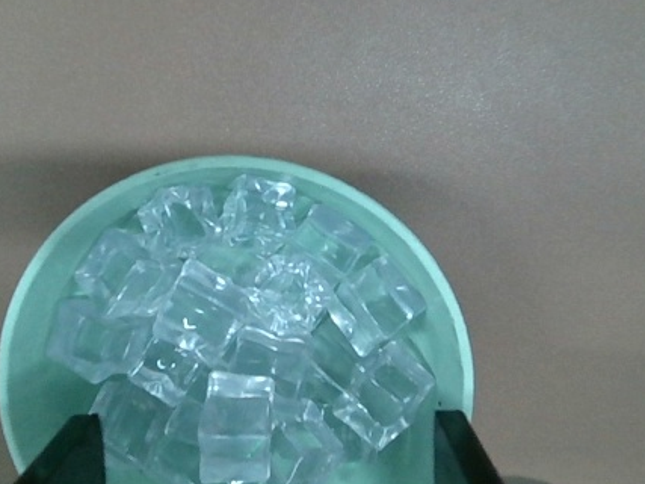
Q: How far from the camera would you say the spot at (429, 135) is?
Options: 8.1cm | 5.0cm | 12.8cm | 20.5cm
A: 20.5cm
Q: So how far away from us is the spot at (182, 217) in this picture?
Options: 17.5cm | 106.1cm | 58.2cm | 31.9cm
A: 17.5cm
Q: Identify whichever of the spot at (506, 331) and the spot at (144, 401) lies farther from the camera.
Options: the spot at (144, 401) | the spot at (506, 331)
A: the spot at (506, 331)
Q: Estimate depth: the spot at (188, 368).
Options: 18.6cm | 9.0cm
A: 18.6cm
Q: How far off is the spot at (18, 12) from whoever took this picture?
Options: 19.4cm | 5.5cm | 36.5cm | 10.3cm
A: 19.4cm
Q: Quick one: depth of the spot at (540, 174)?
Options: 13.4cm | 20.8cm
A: 20.8cm
